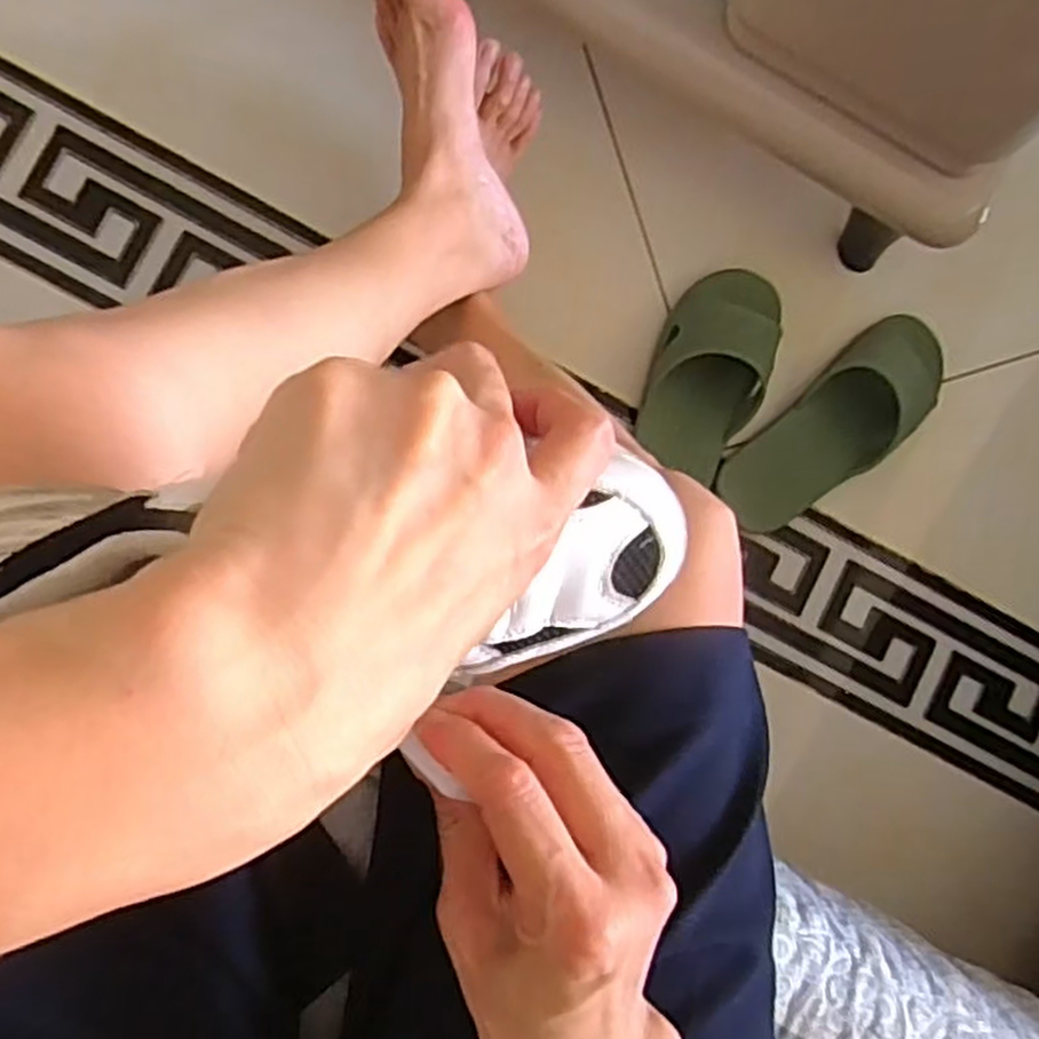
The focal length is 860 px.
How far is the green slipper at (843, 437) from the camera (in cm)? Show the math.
Opposite edges: (736, 519), (936, 338)
Physical size across the view ≈ 24.5 cm
Size in the image = sqrt((936 - 736)^2 + (519 - 338)^2) = 270 px
Distance from the camera = focal length * physical size / size in the image = 860 * 24.5 / 270 = 78.0 cm
